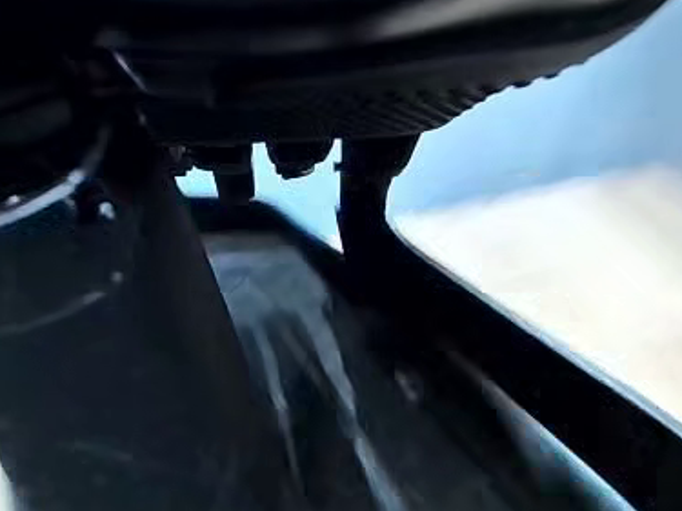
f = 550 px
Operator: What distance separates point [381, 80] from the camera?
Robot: About 69 mm from the camera.
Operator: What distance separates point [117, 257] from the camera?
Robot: About 52 mm from the camera.
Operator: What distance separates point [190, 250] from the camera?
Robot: About 61 mm from the camera.
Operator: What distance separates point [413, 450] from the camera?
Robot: About 136 mm from the camera.
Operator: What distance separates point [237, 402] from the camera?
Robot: About 66 mm from the camera.
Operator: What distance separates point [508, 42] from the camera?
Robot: About 67 mm from the camera.
